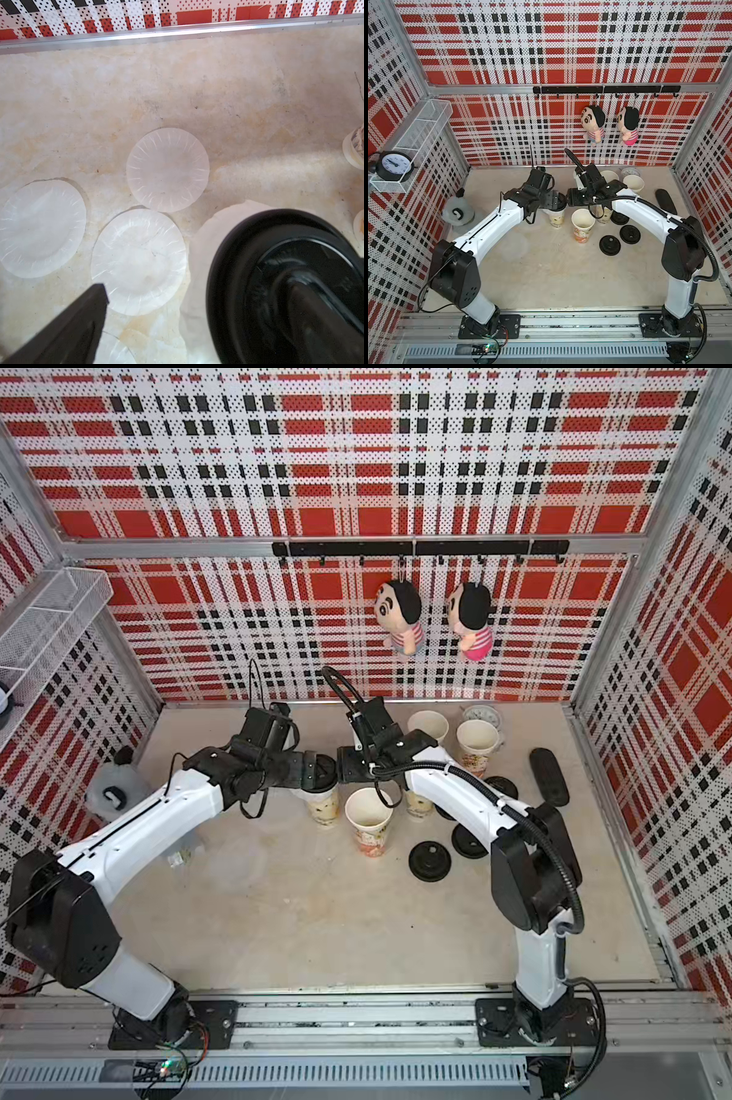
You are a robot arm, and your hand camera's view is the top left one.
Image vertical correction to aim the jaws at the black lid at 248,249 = up
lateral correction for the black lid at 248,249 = right
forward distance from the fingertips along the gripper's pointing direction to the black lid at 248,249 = 1 cm
